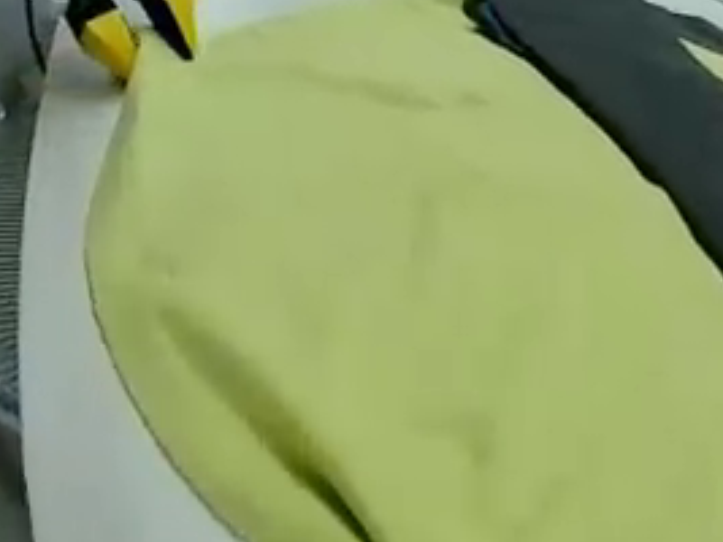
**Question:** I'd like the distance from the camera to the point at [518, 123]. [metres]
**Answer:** around 0.239 metres

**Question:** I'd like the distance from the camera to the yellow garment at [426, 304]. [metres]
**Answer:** around 0.169 metres

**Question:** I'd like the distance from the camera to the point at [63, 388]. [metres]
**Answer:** around 0.154 metres

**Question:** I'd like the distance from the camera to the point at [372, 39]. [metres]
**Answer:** around 0.301 metres

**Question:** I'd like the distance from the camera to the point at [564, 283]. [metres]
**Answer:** around 0.174 metres

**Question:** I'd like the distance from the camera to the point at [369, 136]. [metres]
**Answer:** around 0.232 metres

